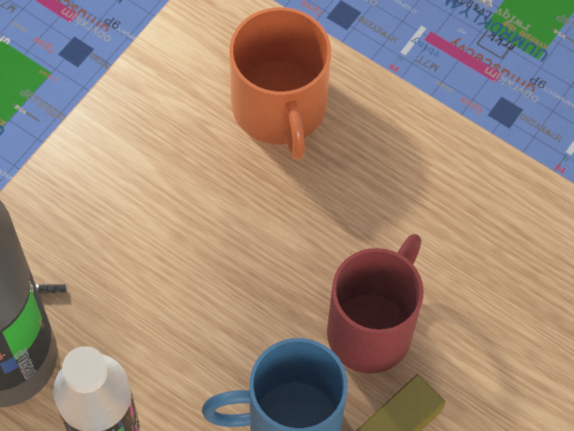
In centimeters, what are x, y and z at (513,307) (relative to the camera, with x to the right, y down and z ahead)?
(18.8, 7.6, 120.4)

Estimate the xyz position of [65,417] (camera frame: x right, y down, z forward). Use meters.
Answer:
(-0.159, 0.146, 1.043)

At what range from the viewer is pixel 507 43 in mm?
2141

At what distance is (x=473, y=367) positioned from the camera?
1.181 metres

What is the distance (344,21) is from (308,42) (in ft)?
3.001

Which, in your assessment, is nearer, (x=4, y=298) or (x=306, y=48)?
(x=4, y=298)

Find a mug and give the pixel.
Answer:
(280, 65)

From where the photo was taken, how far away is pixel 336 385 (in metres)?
1.113

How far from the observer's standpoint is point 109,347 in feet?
3.882

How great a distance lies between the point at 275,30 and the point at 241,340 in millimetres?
270

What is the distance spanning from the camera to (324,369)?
1.117 m

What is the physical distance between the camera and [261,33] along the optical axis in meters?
1.247

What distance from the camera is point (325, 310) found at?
1.200 metres

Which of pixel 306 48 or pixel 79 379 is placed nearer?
pixel 79 379

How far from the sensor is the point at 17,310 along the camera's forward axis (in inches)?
40.32

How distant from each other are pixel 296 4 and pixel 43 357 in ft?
3.727

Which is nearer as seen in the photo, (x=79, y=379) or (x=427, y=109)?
(x=79, y=379)

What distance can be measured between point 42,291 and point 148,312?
0.089m
